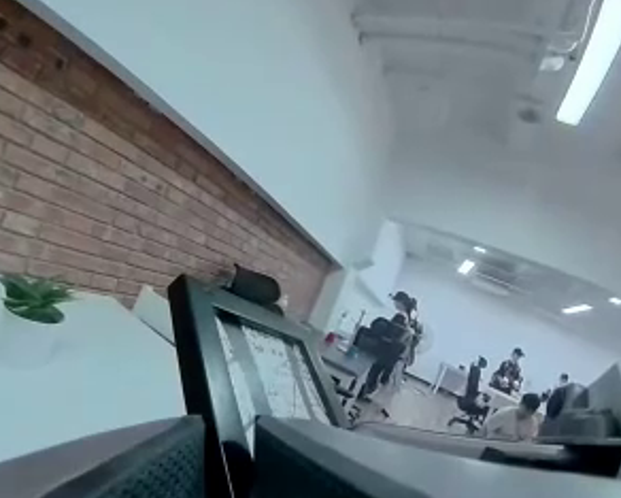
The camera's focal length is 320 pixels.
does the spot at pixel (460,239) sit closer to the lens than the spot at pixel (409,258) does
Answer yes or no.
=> Yes
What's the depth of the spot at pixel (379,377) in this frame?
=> 3.09 meters
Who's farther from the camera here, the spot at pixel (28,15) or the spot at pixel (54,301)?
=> The spot at pixel (28,15)
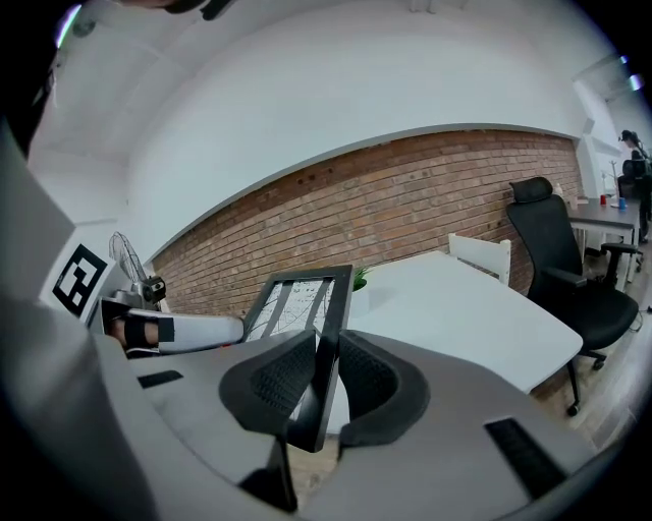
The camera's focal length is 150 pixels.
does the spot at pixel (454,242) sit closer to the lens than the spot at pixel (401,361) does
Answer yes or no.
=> No
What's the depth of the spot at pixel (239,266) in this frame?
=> 1.13 meters
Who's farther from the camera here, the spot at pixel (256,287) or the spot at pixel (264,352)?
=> The spot at pixel (256,287)
